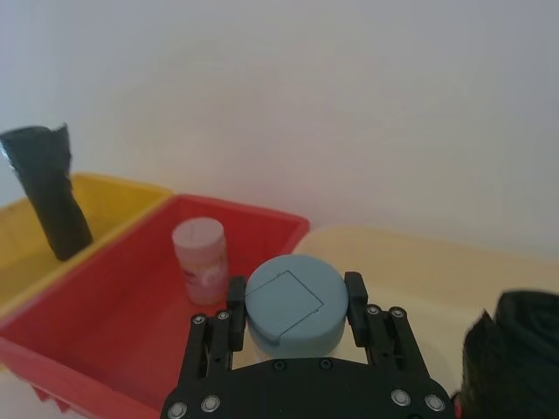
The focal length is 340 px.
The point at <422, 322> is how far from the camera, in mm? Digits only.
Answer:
343
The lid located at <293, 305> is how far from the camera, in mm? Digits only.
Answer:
157
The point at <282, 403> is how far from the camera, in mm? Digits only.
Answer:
97
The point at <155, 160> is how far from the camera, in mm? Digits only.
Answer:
519
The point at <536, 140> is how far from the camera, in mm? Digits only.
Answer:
307
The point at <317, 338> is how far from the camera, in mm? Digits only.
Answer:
147
